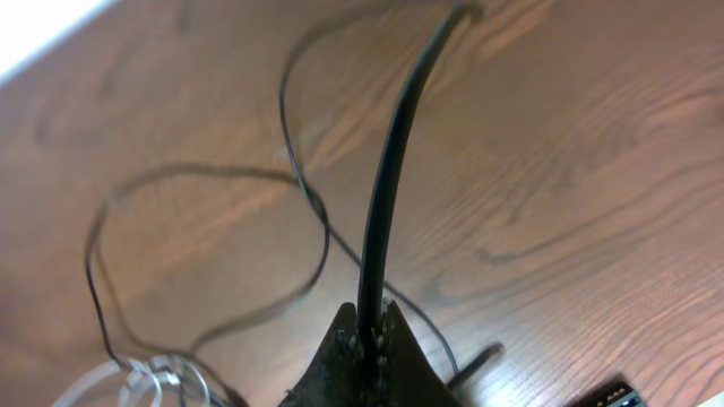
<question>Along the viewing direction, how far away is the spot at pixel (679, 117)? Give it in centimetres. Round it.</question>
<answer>41 centimetres.</answer>
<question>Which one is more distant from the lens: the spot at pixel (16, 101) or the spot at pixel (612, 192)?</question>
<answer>The spot at pixel (16, 101).</answer>
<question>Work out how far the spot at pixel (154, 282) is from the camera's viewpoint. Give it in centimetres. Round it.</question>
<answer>46 centimetres.</answer>
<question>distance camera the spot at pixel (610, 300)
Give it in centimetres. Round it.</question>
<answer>41 centimetres.</answer>
